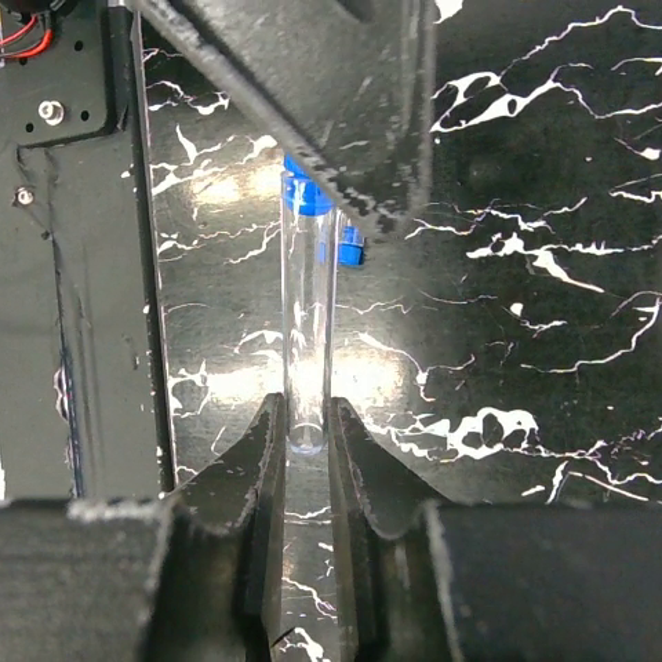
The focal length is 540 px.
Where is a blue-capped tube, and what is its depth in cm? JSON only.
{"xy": [311, 217], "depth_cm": 11.3}
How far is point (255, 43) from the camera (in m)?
0.09
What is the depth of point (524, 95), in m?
0.26
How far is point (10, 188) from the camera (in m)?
0.34
